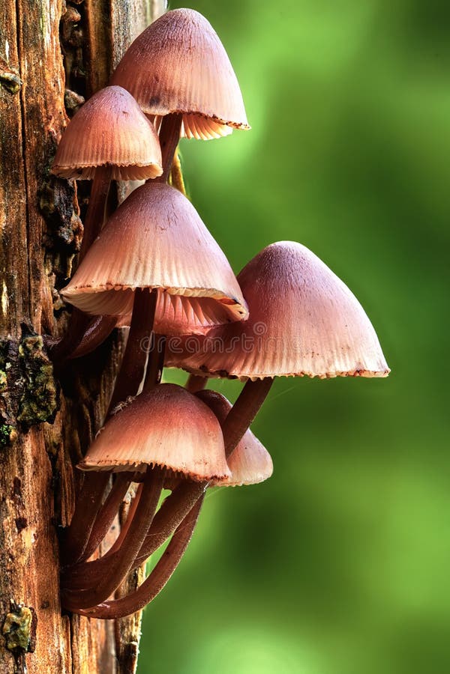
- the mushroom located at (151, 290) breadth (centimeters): 2.6
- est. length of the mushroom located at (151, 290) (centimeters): 5.7
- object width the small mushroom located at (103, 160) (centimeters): 1.7
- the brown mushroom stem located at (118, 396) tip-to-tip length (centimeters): 4.6
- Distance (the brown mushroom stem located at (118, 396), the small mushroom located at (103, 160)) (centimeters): 4.0
